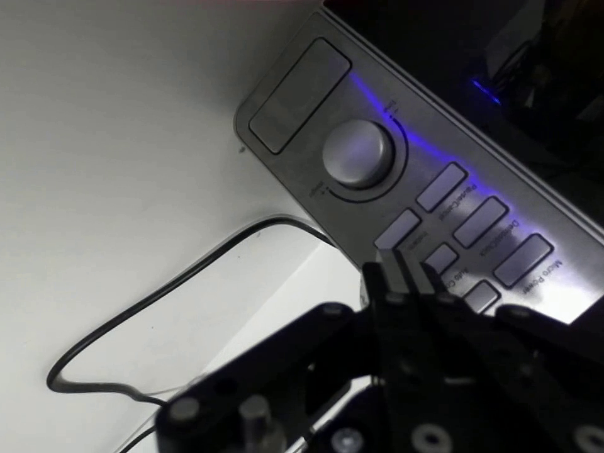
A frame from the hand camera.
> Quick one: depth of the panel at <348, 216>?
20.2 cm
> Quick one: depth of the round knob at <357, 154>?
19.4 cm
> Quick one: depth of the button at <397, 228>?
19.1 cm
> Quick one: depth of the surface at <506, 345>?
9.7 cm
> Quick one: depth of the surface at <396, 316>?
11.4 cm
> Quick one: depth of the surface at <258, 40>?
22.6 cm
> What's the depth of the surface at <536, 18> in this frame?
17.5 cm
